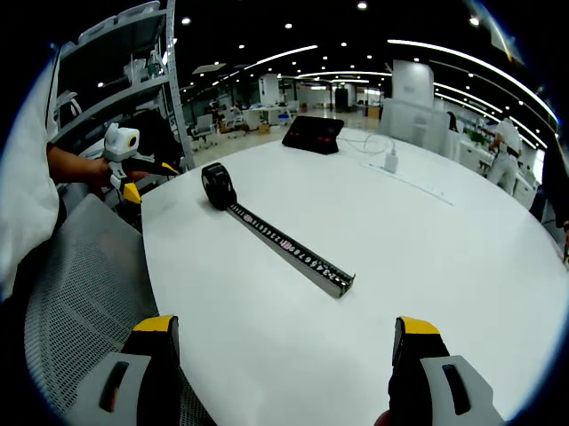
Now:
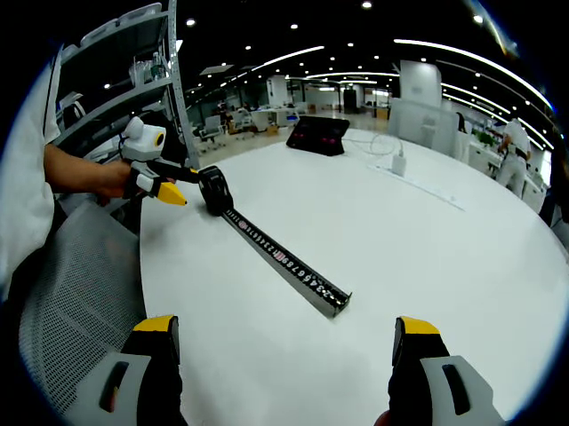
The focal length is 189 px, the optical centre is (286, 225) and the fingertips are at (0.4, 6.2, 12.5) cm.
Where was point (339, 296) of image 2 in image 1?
[344, 278]
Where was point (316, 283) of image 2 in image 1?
[322, 268]
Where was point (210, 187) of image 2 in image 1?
[215, 183]
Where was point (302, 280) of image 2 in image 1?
[309, 265]
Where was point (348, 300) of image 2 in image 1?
[352, 281]
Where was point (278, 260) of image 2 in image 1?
[285, 249]
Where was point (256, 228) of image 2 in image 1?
[262, 221]
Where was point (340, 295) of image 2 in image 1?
[345, 278]
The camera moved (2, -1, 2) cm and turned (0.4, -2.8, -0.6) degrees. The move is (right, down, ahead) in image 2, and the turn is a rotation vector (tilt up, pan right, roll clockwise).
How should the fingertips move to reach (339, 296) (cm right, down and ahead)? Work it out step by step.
Same point in image 1: (344, 278)
Lens distortion: too large to triangulate
Estimated depth ≈ 17.4 cm
Right of the camera ≈ 5.2 cm
Down from the camera ≈ 7.1 cm
Offset = (right, down, depth) − fingertips = (5.2, 7.1, 17.4) − (0.4, 6.2, 12.5) = (4.8, 0.9, 4.9) cm
Between the fingers? no
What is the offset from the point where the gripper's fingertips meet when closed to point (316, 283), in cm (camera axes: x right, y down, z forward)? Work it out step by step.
Same point in image 1: (322, 268)
Lens distortion: small
Corrected for the turn = (322, 268) rotated by (-0.4, 2.8, 0.6) degrees = (331, 270)
Shift in x = 331 − 316 = 15 px
Pixels from centre = 331 − 286 = 45 px
Depth = (focal length × move right − pixels from centre × move ahead) / shift = (189 × 2 − 45 × 2) / 15 = (378 − 90) / 15 = 288 / 15 = 19.2 cm
Right of the camera ≈ 3.2 cm
Down from the camera ≈ 6.2 cm
Offset = (right, down, depth) − fingertips = (3.2, 6.2, 19.2) − (0.4, 6.2, 12.5) = (2.8, 0.0, 6.7) cm
Between the fingers? no
